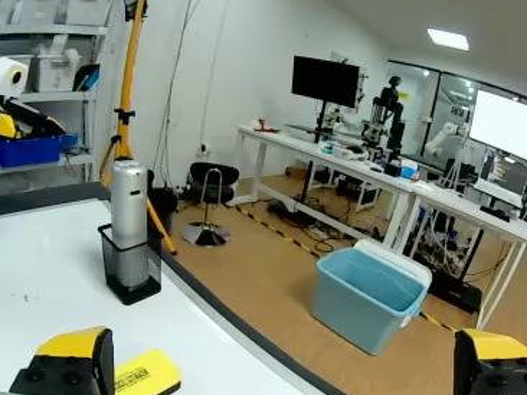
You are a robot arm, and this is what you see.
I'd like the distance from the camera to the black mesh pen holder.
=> 39 cm
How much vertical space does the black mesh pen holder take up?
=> 9 cm
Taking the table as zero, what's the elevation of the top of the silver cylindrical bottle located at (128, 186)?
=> 19 cm
